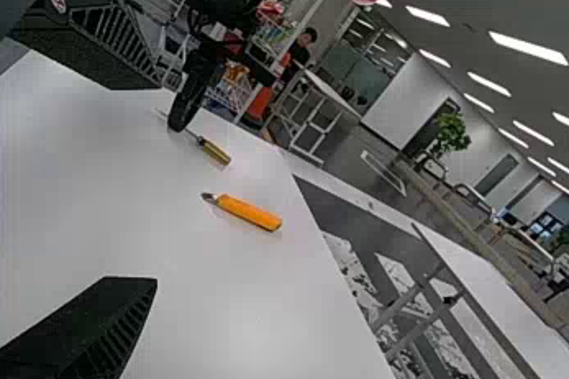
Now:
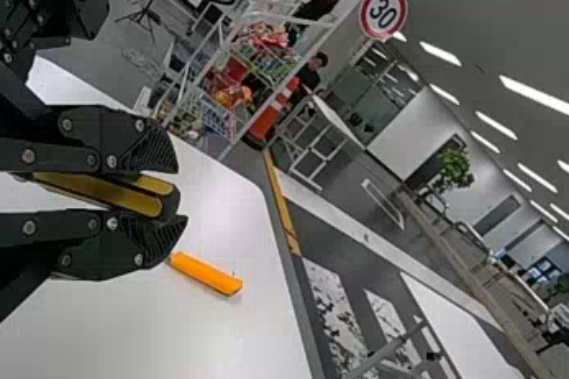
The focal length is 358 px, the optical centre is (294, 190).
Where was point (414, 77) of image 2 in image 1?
[402, 45]
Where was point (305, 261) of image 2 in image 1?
hidden
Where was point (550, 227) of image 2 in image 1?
[548, 181]
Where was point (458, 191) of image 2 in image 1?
[456, 154]
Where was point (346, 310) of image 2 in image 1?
[361, 273]
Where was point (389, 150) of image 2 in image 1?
[383, 120]
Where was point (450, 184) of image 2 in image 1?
[447, 148]
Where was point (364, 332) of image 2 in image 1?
[380, 291]
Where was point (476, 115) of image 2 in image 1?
[468, 76]
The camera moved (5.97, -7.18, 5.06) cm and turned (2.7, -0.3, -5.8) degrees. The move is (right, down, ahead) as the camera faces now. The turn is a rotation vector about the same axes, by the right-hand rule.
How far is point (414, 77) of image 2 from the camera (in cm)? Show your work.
In image 1: (402, 45)
Lens distortion: small
Without the rotation = (402, 45) rotated by (-2.7, 0.3, 5.8) degrees = (415, 76)
Parallax in x = 415 - 414 = 1 px, too small to triangulate
Depth by eye ≈ 679.6 cm
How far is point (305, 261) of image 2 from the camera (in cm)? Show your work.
In image 1: hidden, so can't triangulate
Depth by eye ≈ 258.9 cm
